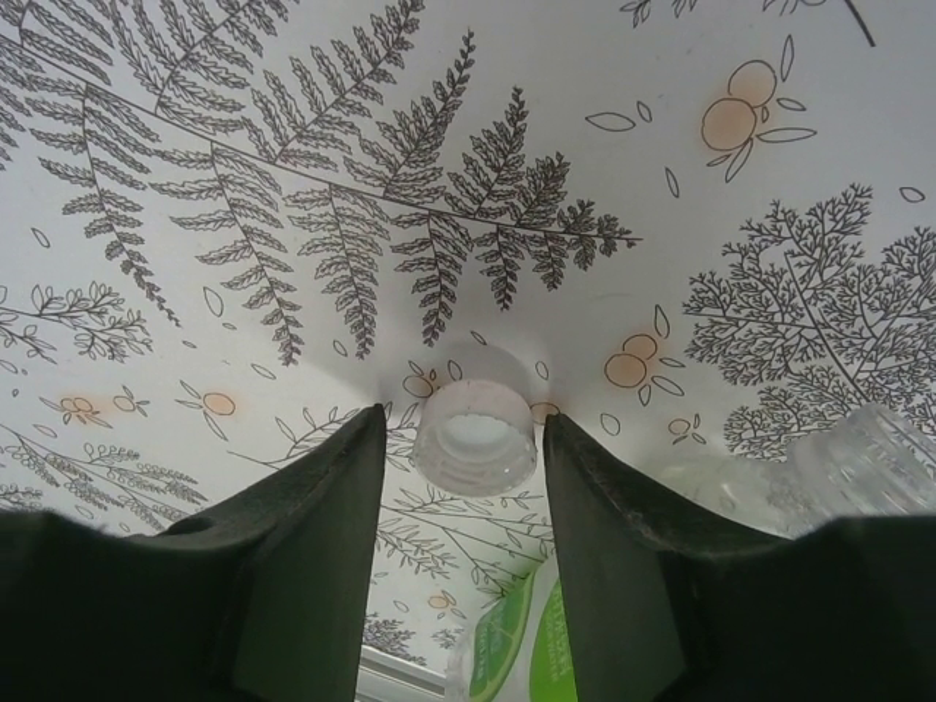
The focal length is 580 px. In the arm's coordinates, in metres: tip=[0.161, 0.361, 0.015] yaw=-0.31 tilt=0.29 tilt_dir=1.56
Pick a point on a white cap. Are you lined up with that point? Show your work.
White cap: pixel (473, 436)
Spot straight below the gripper: (464, 422)
Gap right in the image ≈ 0.003 m
Gap up in the image ≈ 0.001 m
Image right, in the arm's axes = (cos(yaw), sin(yaw)) = (cos(-0.31), sin(-0.31)) = (0.952, -0.305)
Image up, in the arm's axes = (-sin(yaw), cos(yaw)) = (0.305, 0.952)
Move = gap right * image right + gap up * image up = 0.003 * (0.952, -0.305) + 0.001 * (0.305, 0.952) = (0.003, 0.000) m
Target = tip + move = (0.161, 0.361) + (0.003, 0.000) = (0.164, 0.361) m
Length of the move = sqrt(0.003^2 + 0.000^2) = 0.003 m
Lined up (within 0.02 m)? 0.003 < 0.02, so yes
